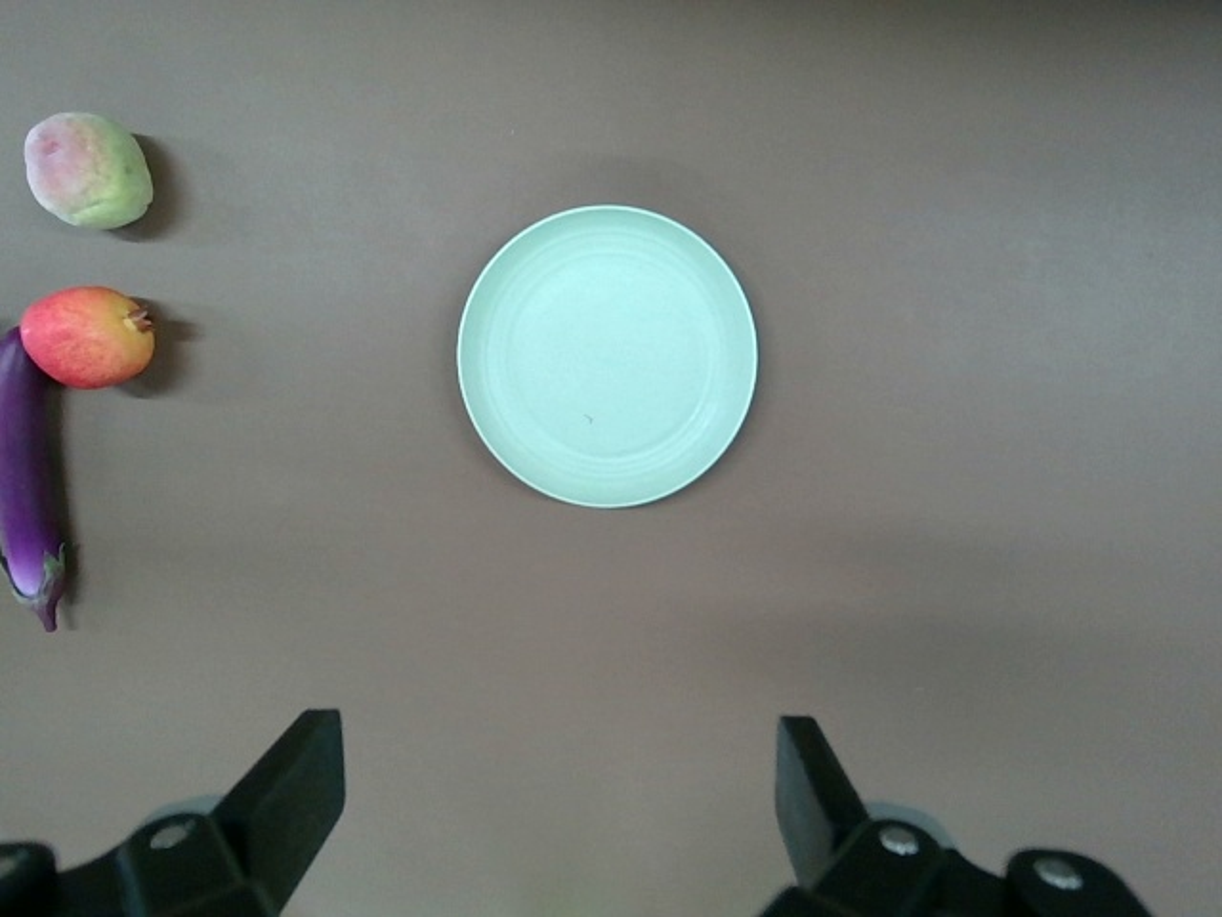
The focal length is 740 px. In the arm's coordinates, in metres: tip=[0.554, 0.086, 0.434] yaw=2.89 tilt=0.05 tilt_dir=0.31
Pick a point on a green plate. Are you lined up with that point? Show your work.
Green plate: pixel (608, 329)
Spot straight below the gripper: (618, 460)
Error right in the image ≈ -0.007 m
Error up in the image ≈ 0.103 m
Image right, in the arm's axes = (cos(yaw), sin(yaw)) = (cos(2.89), sin(2.89)) = (-0.969, 0.249)
Image up, in the arm's axes = (-sin(yaw), cos(yaw)) = (-0.249, -0.969)
Move = error right * image right + error up * image up = -0.007 * (-0.969, 0.249) + 0.103 * (-0.249, -0.969) = (-0.019, -0.102) m
New position = tip + move = (0.554, 0.086) + (-0.019, -0.102) = (0.535, -0.016) m
Length of the move = sqrt((-0.019)^2 + (-0.102)^2) = 0.104 m
Lined up (within 0.02 m)? 0.104 >= 0.02, so no
